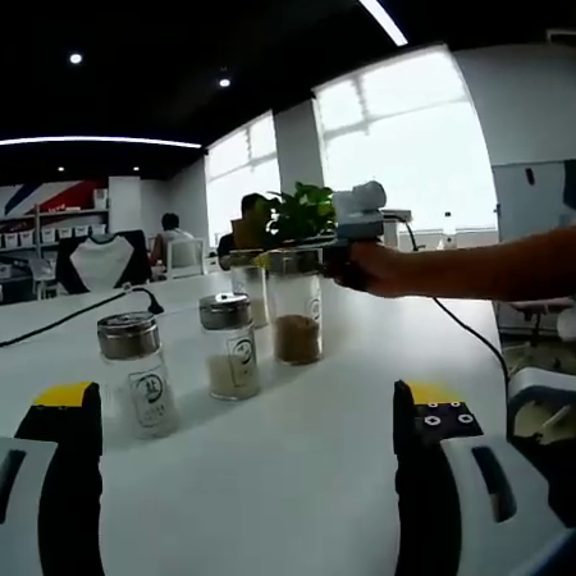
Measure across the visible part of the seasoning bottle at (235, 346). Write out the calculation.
Physical span ≈ 3.9 cm
Edges: (206, 350), (253, 344)
Apparent span = √((253 - 206)² + (350 - 344)²) = 47 px
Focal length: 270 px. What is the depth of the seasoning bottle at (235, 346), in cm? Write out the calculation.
Depth = focal length · physical span / apparent span = 270 · 3.9 / 47 = 22.4 cm
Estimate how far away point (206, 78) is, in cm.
259.9
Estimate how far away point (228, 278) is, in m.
1.087
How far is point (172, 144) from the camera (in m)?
3.622
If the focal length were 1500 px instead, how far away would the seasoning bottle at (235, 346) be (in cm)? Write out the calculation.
Depth = focal length · physical span / apparent span = 1500 · 3.9 / 47 = 124.5 cm
